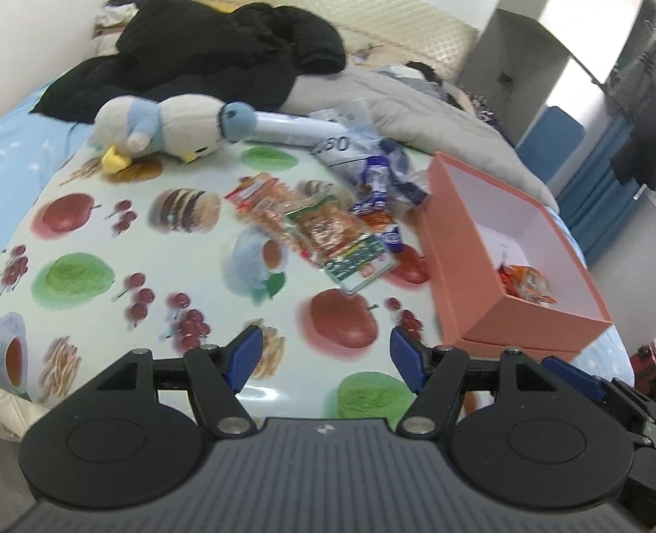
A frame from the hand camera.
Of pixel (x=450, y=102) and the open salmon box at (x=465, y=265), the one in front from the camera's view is the open salmon box at (x=465, y=265).
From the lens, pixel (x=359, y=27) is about 58.1 inches away.
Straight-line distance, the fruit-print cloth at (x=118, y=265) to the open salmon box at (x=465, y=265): 16.5 inches.
